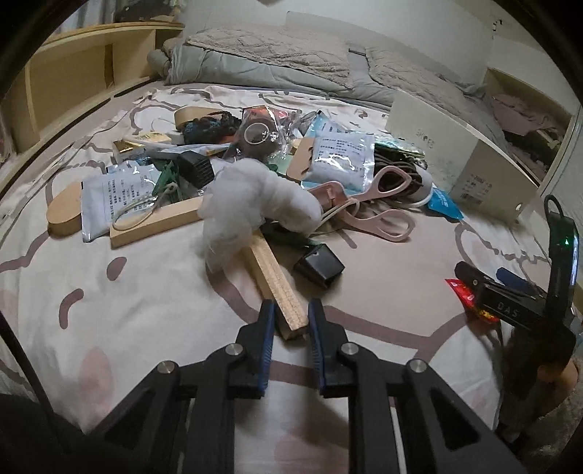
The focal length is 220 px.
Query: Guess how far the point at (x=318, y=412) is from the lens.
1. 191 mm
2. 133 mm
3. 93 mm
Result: 3. 93 mm
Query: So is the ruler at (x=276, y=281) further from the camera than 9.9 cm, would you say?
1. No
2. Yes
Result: 2. Yes
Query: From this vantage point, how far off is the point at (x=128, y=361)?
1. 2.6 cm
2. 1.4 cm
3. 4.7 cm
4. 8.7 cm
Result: 4. 8.7 cm
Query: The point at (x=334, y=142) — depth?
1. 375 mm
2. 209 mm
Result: 2. 209 mm
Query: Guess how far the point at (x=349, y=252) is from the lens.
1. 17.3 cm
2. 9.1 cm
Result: 1. 17.3 cm
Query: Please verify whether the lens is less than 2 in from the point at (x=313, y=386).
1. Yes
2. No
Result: 2. No
